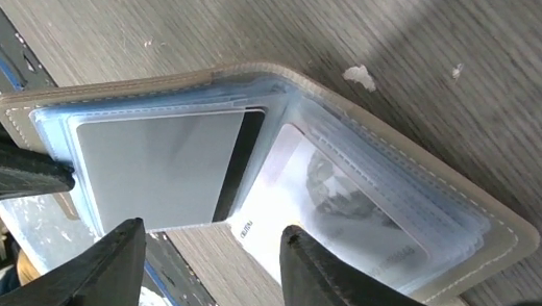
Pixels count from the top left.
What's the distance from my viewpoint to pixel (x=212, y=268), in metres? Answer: Roughly 0.261 m from the viewpoint.
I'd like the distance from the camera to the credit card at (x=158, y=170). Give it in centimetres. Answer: I'd say 14.6 cm.
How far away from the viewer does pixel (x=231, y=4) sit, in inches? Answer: Roughly 6.1 in from the viewpoint.
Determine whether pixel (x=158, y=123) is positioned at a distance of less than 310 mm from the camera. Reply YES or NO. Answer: YES
